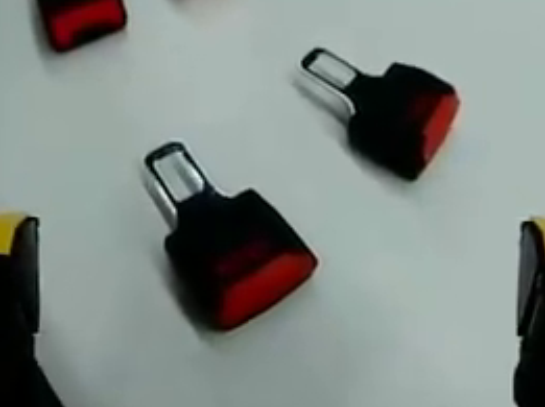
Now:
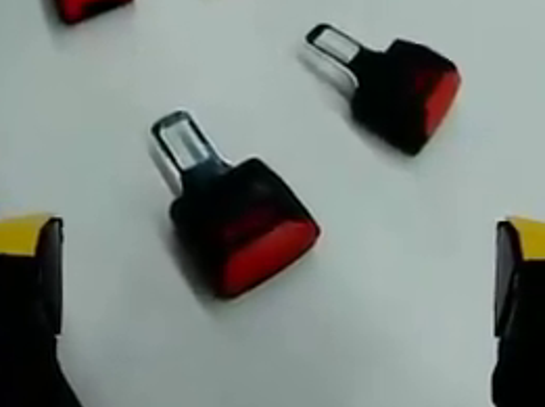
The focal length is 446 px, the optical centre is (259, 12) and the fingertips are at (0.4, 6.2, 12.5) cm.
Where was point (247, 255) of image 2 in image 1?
[244, 288]
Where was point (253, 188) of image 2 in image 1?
[249, 221]
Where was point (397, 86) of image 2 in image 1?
[395, 111]
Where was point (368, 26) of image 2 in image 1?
[364, 50]
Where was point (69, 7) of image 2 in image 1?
[60, 35]
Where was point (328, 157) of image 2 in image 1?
[326, 185]
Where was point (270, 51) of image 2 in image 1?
[265, 76]
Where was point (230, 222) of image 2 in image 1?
[226, 255]
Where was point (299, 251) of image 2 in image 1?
[297, 282]
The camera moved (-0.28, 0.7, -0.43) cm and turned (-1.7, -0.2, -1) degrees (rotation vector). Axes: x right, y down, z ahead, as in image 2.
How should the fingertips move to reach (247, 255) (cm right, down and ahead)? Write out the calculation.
Same point in image 1: (244, 288)
Lens distortion: too large to triangulate
Depth ≈ 15.4 cm
Right of the camera ≈ -0.5 cm
Down from the camera ≈ 9.4 cm
Offset = (right, down, depth) − fingertips = (-0.5, 9.4, 15.4) − (0.4, 6.2, 12.5) = (-0.9, 3.2, 2.9) cm
Would closing now pinch that exact spot? no
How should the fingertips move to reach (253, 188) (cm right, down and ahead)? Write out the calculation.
Same point in image 1: (249, 221)
Lens distortion: too large to triangulate
Depth ≈ 17.4 cm
Right of the camera ≈ -0.3 cm
Down from the camera ≈ 7.3 cm
Offset = (right, down, depth) − fingertips = (-0.3, 7.3, 17.4) − (0.4, 6.2, 12.5) = (-0.7, 1.1, 4.9) cm
Would closing now pinch that exact spot? no
